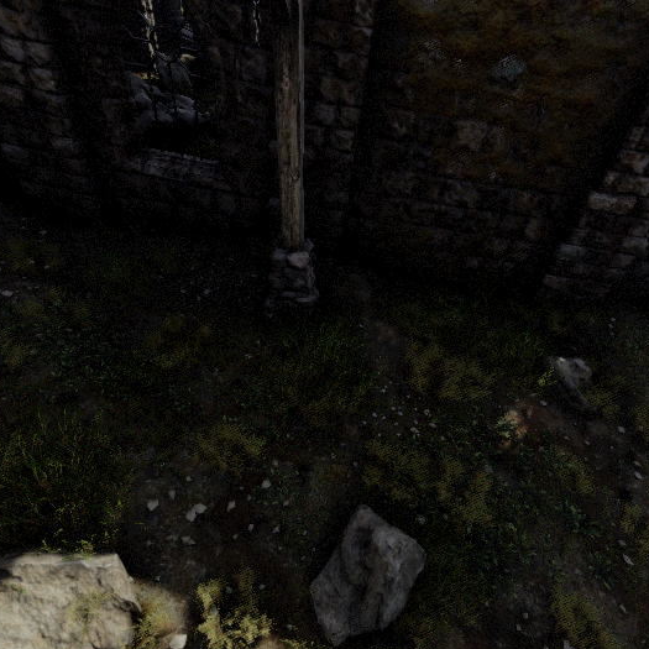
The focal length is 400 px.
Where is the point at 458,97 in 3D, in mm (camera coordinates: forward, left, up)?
(5962, -2042, 3454)

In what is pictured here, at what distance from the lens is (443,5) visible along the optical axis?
5291 mm

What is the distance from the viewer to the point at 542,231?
720cm

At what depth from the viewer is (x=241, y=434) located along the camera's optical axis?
16.9 ft

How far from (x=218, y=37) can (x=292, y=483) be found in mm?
6310

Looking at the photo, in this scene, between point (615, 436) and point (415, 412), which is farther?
point (615, 436)

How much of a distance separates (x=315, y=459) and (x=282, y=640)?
1.95m

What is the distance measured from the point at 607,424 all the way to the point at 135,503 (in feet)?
22.4

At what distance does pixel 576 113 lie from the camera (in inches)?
231

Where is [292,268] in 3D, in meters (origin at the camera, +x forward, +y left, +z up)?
(5.90, 0.46, 0.82)

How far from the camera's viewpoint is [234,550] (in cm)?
397

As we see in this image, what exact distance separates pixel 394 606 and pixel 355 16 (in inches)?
273

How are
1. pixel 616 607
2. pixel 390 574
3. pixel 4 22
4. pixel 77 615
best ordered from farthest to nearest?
pixel 4 22 > pixel 616 607 > pixel 390 574 > pixel 77 615

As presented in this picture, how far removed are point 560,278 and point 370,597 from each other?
255 inches

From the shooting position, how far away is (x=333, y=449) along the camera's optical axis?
513 centimetres

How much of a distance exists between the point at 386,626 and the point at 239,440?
2.50m

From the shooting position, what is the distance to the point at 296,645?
346 cm

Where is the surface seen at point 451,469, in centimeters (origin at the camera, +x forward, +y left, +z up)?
(499, -164, -185)

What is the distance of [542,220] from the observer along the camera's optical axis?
7.07m

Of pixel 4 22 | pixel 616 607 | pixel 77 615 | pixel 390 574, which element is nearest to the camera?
pixel 77 615

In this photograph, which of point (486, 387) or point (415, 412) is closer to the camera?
point (415, 412)

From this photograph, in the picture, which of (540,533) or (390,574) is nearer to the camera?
(390,574)

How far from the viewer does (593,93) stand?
568 cm
